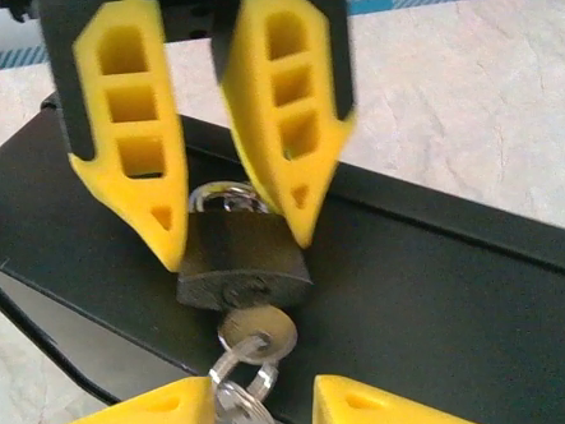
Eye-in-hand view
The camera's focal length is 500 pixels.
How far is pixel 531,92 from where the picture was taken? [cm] ~47.8 centimetres
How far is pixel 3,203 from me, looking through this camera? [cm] ~17.0 centimetres
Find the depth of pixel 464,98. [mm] ~478 millimetres
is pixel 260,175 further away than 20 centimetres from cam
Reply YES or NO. NO
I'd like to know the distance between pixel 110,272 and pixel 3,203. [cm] ~5.6 centimetres
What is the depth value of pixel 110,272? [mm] ~147 millimetres
